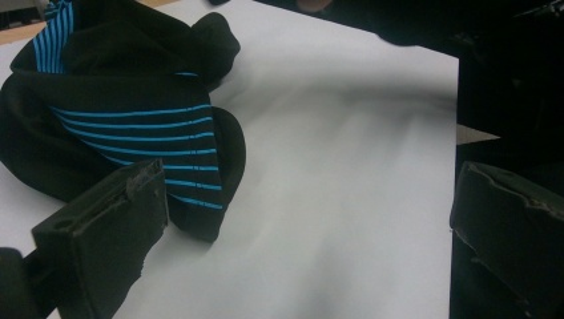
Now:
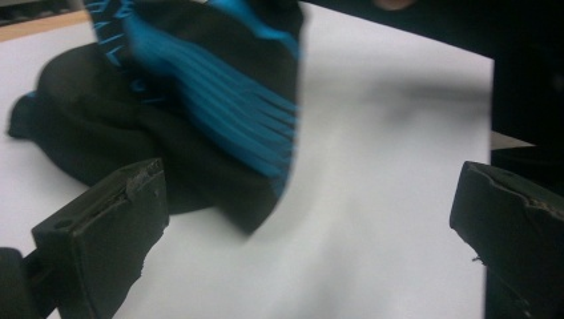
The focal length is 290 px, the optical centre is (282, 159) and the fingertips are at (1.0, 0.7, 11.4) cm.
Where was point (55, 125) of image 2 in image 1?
[18, 137]
